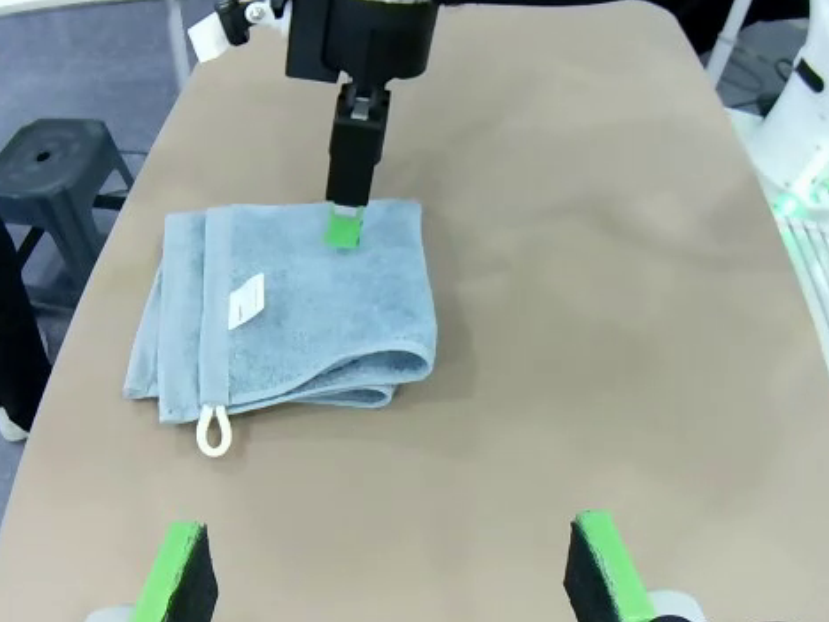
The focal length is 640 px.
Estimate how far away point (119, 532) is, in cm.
35.4
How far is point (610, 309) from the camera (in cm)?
46.6
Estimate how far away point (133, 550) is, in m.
0.35
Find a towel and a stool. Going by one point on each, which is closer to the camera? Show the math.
Towel: pixel (342, 332), depth ≈ 43.2 cm
Stool: pixel (46, 178), depth ≈ 118.4 cm
Comparison: 43.2 < 118.4
Closer to the camera: towel
